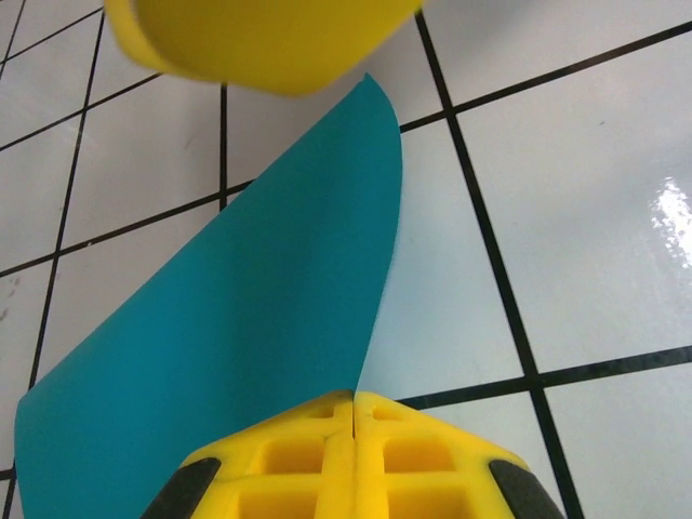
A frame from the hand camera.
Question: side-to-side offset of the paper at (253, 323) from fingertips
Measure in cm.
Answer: To line the gripper up with the paper at (253, 323), it needs to move 3.4 cm left.

